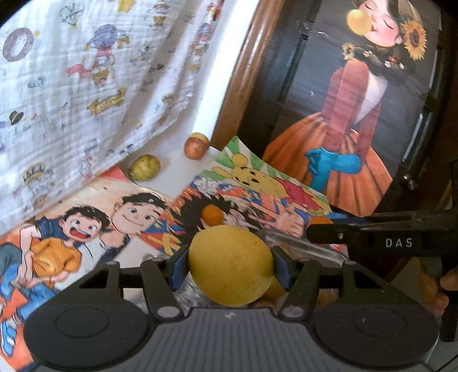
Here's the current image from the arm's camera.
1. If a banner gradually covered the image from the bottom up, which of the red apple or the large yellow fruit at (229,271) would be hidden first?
the large yellow fruit
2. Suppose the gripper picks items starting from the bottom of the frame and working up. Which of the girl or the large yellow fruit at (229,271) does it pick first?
the large yellow fruit
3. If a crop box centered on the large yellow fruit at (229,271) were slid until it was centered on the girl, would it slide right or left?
right
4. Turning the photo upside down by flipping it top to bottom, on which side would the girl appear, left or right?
right
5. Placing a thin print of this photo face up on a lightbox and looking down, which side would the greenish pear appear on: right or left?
left
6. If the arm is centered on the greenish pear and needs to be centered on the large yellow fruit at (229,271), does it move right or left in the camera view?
right
